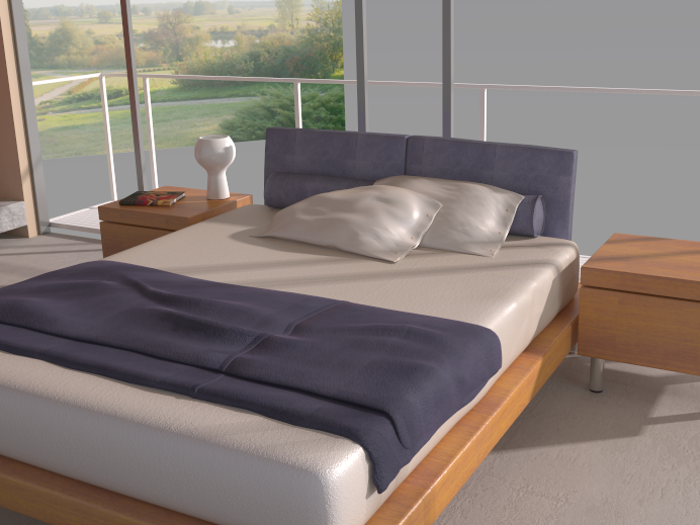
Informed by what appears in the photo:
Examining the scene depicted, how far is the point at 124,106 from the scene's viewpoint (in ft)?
75.1

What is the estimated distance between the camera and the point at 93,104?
22588 millimetres

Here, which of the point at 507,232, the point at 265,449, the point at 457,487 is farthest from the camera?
the point at 507,232

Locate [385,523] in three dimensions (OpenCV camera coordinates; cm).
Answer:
(10, 69, 240)

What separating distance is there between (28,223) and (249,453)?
15.4ft

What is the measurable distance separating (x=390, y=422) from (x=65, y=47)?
21.6 metres

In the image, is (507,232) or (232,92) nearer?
(507,232)

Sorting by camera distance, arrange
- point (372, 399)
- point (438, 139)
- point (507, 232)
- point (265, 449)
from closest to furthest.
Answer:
point (265, 449) → point (372, 399) → point (507, 232) → point (438, 139)

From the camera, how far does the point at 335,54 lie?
24.5 meters

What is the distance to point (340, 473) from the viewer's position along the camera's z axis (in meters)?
2.22

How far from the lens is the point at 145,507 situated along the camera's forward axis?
98.8 inches

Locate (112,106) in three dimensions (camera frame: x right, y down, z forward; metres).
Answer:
(-6.02, -3.96, 22.76)

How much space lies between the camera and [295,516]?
2.23 metres

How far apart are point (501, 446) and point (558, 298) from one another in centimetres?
70

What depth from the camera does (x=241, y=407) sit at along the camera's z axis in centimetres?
248

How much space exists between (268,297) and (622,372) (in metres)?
1.69

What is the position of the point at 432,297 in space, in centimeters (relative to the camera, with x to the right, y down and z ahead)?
(30, 13, 330)

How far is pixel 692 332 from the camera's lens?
136 inches

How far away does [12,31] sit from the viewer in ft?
20.0

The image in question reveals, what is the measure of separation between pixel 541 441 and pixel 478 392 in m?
0.65

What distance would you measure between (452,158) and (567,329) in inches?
41.9

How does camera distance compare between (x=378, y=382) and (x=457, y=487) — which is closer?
(x=378, y=382)
